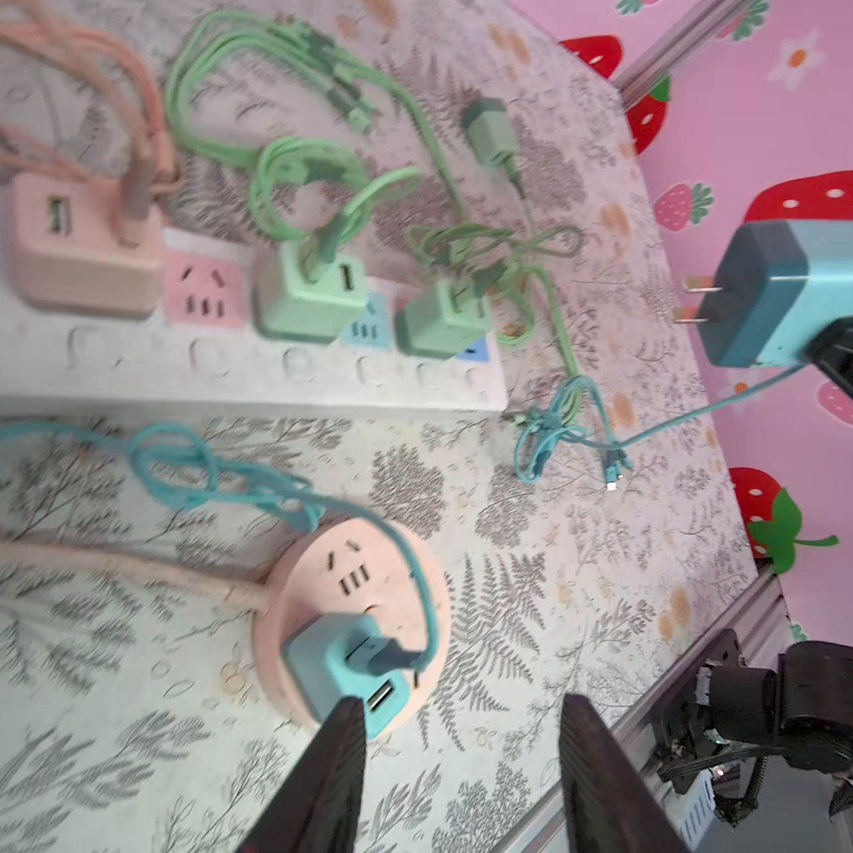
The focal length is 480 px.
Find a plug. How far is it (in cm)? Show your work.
Pixel: (75, 271)
Edge pixels: (78, 312), (90, 182)
Size in the image = √((90 - 78)² + (312 - 182)²) = 131 px
True size ≈ 4.4 cm
Depth = focal length × true size / size in the image = 480 × 4.4 / 131 = 16.1 cm
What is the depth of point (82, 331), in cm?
18.7
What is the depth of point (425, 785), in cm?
27.3
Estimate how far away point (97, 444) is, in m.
0.208
